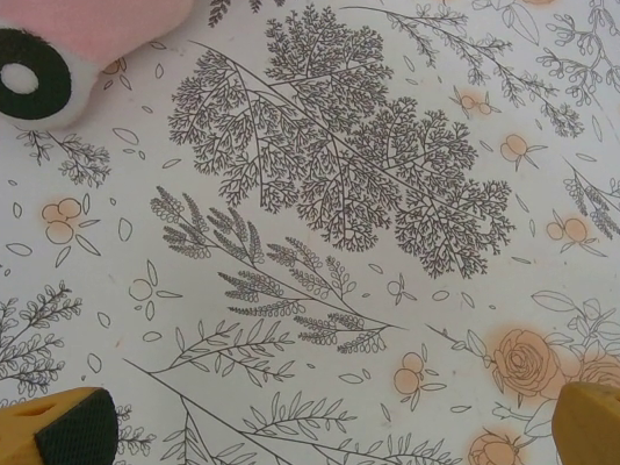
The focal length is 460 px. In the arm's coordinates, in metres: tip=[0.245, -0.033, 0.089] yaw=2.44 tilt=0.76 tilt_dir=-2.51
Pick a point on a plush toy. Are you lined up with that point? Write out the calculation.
Plush toy: pixel (67, 18)
Where the gripper would land if lowered straight down: (286, 395)
Gap right in the picture ≈ -0.077 m
Gap up in the picture ≈ 0.116 m
Picture right, in the arm's axes = (cos(yaw), sin(yaw)) = (cos(2.44), sin(2.44)) = (-0.764, 0.645)
Picture up, in the arm's axes = (-sin(yaw), cos(yaw)) = (-0.645, -0.764)
Move = gap right · picture right + gap up · picture up = -0.077 · (-0.764, 0.645) + 0.116 · (-0.645, -0.764) = (-0.016, -0.138) m
New position = tip + move = (0.245, -0.033) + (-0.016, -0.138) = (0.229, -0.171) m
Distance to move = √((-0.016)² + (-0.138)²) = 0.139 m
Lined up (within 0.02 m)? 0.139 ≥ 0.02, so no
